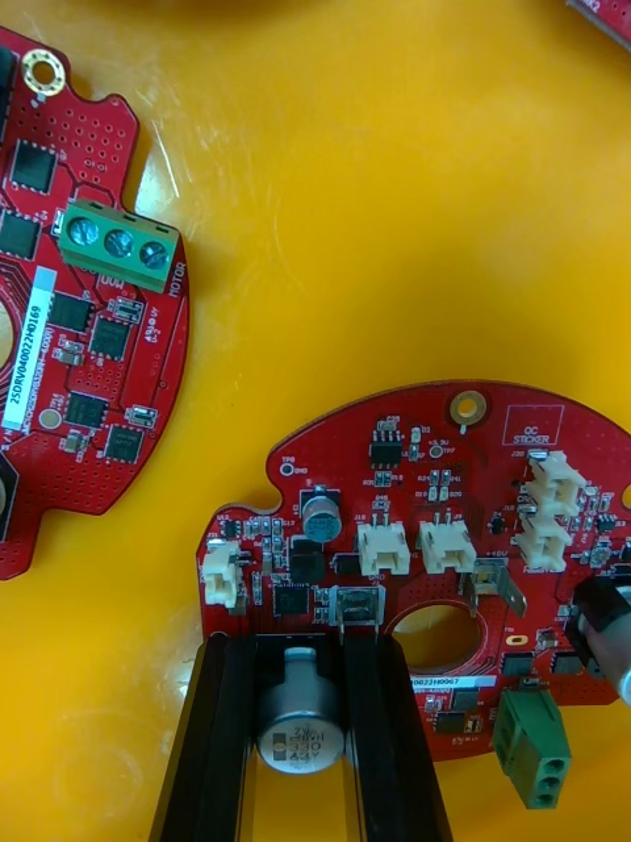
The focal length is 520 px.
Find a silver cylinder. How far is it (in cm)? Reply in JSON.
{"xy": [301, 724], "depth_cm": 8.5}
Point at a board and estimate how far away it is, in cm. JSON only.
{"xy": [86, 382], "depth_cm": 8.9}
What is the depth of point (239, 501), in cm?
10.2
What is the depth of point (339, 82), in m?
0.086
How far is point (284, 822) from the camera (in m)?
0.120
